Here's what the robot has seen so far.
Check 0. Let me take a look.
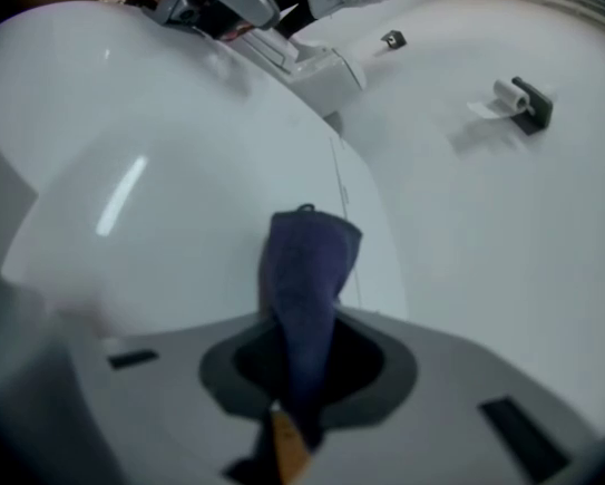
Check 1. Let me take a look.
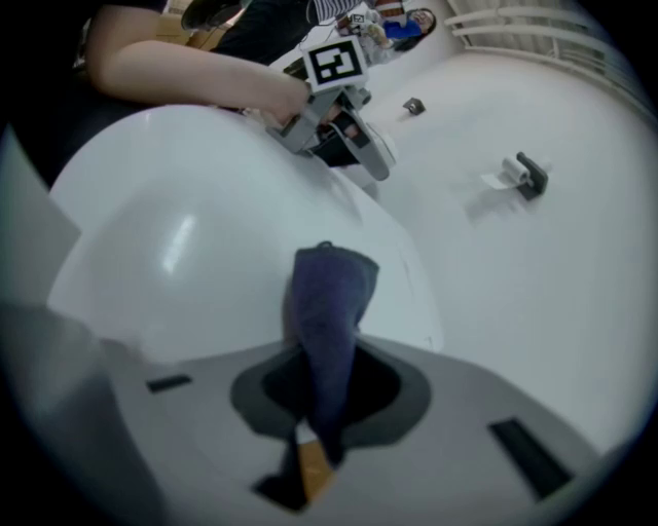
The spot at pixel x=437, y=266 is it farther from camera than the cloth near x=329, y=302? Yes
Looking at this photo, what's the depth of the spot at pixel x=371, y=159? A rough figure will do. Roughly 7 inches.
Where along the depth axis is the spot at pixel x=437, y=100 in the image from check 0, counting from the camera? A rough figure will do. The camera is 16 inches from the spot at pixel x=437, y=100 in the image from check 0.
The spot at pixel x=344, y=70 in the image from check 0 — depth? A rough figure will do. Looks like 17 inches.
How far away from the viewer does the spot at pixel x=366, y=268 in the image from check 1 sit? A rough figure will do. It's 4 inches away.
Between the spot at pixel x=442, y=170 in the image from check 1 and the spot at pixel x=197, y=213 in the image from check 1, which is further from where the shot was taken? The spot at pixel x=442, y=170 in the image from check 1.
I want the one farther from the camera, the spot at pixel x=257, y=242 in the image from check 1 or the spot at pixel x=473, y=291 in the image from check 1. the spot at pixel x=473, y=291 in the image from check 1
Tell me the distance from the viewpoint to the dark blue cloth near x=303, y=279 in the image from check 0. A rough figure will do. Its depth is about 4 inches.
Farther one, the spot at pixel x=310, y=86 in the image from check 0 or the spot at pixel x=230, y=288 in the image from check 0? The spot at pixel x=310, y=86 in the image from check 0 is further.
